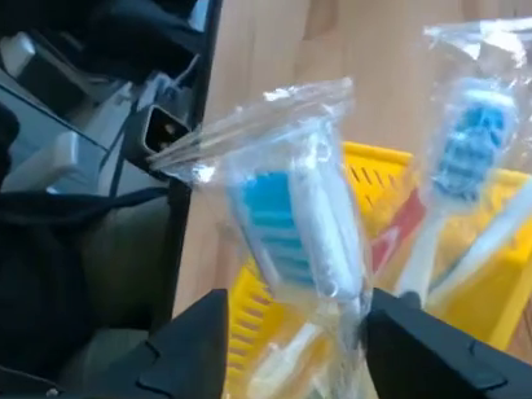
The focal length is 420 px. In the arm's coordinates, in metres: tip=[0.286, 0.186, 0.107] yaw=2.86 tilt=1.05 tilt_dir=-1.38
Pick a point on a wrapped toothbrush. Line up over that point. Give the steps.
Wrapped toothbrush: at (294, 244)
Spot straight below the gripper: (301, 300)
Error right in the image ≈ 0.007 m
Error up in the image ≈ 0.009 m
Image right, in the arm's axes = (cos(yaw), sin(yaw)) = (cos(2.86), sin(2.86)) = (-0.961, 0.278)
Image up, in the arm's axes = (-sin(yaw), cos(yaw)) = (-0.278, -0.961)
Move = error right · image right + error up · image up = 0.007 · (-0.961, 0.278) + 0.009 · (-0.278, -0.961) = (-0.009, -0.007) m
Goal = tip + move = (0.286, 0.186) + (-0.009, -0.007) = (0.277, 0.179) m
Distance to move = √((-0.009)² + (-0.007)²) = 0.011 m
Lined up before the move (within 0.02 m)? 0.011 < 0.02, so yes
